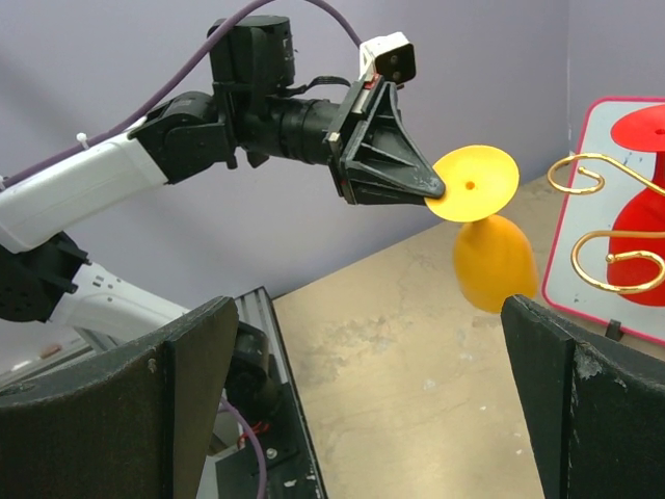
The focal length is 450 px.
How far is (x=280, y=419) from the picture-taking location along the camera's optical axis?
2.142 ft

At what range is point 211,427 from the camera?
13.0 centimetres

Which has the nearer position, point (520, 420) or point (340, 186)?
point (340, 186)

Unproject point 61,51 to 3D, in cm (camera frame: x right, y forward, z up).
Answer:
(-36.9, 65.2, 27.1)

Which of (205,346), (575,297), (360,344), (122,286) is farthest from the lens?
(360,344)

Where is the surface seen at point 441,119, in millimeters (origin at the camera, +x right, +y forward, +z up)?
(207, 846, 248)

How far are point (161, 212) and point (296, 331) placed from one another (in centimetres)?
30.8

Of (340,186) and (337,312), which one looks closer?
(340,186)

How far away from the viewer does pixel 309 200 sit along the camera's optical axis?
2.821ft

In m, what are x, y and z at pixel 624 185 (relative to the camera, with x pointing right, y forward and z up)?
(0.383, 0.557, 0.084)

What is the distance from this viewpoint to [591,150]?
0.59 meters

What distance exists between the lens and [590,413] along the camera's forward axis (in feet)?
0.28

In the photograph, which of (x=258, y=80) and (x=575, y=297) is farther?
(x=575, y=297)

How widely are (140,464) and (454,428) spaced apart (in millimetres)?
541

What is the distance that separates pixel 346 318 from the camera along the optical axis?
31.16 inches

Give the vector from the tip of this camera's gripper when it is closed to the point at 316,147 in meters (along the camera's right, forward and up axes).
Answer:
(-0.025, 0.252, 0.107)

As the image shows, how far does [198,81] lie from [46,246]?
34.8cm

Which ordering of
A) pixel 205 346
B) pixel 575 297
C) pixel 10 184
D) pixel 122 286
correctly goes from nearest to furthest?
1. pixel 205 346
2. pixel 10 184
3. pixel 122 286
4. pixel 575 297

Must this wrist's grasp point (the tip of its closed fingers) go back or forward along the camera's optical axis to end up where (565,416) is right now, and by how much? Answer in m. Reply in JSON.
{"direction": "back", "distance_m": 0.052}

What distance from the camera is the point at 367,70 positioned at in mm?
405

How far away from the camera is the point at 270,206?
84.5 centimetres

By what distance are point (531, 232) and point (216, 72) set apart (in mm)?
627

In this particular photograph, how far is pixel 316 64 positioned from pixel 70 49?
347 millimetres

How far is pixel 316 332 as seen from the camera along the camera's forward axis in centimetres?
78.9

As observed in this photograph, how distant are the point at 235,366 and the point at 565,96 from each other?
0.83m

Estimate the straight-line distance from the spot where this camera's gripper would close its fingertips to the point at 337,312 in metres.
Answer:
0.67

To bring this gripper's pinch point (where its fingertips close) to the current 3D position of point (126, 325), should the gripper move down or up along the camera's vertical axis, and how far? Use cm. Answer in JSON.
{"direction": "down", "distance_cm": 7.0}
